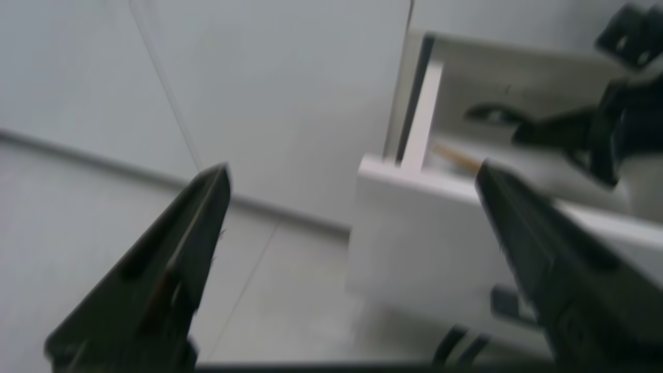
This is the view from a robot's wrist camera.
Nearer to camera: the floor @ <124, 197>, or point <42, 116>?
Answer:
point <42, 116>
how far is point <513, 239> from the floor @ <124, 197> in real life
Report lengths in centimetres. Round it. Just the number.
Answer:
96
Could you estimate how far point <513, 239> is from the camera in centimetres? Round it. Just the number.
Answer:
10
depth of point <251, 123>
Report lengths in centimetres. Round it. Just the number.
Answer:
56
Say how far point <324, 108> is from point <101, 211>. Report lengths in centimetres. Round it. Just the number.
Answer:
69
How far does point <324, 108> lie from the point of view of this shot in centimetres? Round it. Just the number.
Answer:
49
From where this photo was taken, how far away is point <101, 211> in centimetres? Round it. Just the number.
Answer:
84
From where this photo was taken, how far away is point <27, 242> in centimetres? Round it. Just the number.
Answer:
79
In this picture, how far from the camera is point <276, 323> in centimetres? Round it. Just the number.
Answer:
69
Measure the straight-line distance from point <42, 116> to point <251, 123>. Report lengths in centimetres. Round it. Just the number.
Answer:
51
